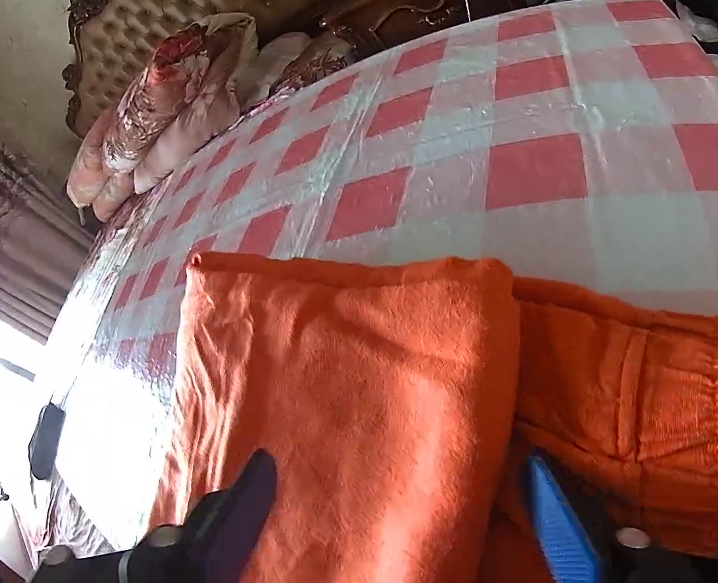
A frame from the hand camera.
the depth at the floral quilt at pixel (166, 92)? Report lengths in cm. approximately 104.4 centimetres
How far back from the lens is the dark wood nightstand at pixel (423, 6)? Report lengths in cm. approximately 83.7 centimetres
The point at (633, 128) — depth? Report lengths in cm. approximately 18.2 centimetres
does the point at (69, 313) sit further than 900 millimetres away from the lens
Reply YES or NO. YES
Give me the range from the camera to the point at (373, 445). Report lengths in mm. approximately 150 millimetres
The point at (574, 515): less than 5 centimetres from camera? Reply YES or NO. NO
